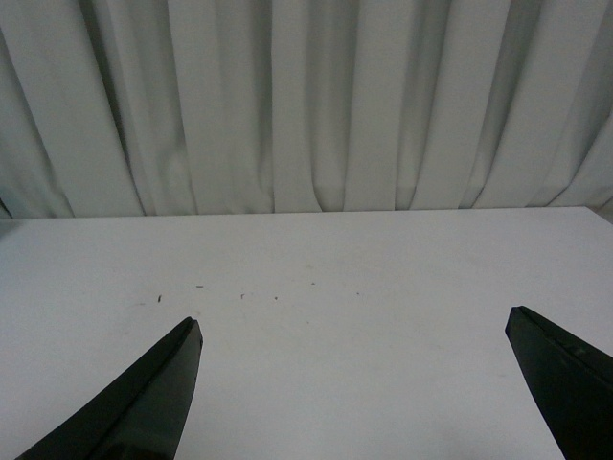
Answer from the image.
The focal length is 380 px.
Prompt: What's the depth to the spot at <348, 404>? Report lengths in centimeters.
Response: I'd say 36.9 centimeters.

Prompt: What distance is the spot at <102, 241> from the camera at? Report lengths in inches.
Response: 25.5 inches.

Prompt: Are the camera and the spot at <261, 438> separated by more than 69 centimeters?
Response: Nope

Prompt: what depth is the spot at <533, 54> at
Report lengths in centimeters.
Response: It's about 50.9 centimeters away.

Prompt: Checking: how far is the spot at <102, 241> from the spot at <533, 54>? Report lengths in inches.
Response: approx 28.2 inches

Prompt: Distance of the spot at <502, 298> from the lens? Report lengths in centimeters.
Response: Looks like 50.6 centimeters.

